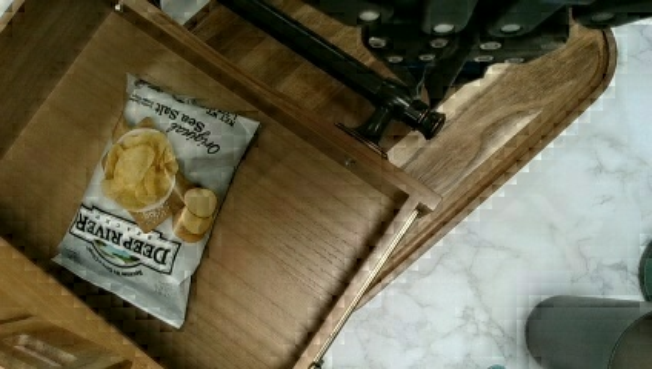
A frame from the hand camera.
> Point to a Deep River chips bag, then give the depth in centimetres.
(x=153, y=208), 38.7cm
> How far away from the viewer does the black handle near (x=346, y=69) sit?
The depth is 38.1cm.
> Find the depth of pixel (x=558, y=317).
Estimated at 37.1cm.
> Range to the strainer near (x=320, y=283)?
This photo doesn't show any strainer.
